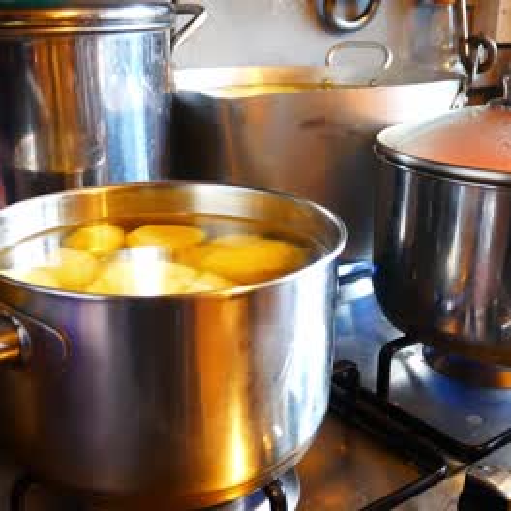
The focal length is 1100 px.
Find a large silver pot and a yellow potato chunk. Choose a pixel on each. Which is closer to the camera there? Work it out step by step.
Large silver pot: pixel (302, 128), depth ≈ 85.9 cm
Yellow potato chunk: pixel (244, 258), depth ≈ 68.2 cm
Compare the depths: 68.2 < 85.9
Answer: yellow potato chunk
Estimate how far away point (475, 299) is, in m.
0.734
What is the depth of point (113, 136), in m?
0.771
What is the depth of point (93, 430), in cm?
57.5
